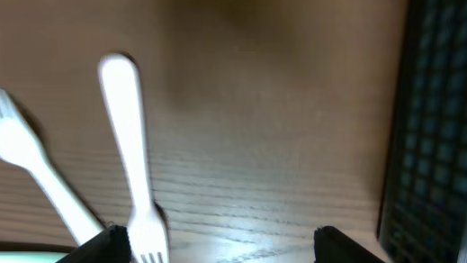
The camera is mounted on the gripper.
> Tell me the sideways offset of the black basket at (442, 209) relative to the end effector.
11.6 cm right.
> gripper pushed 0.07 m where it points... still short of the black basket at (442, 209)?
no
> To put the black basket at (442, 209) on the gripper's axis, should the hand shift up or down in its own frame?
Down.
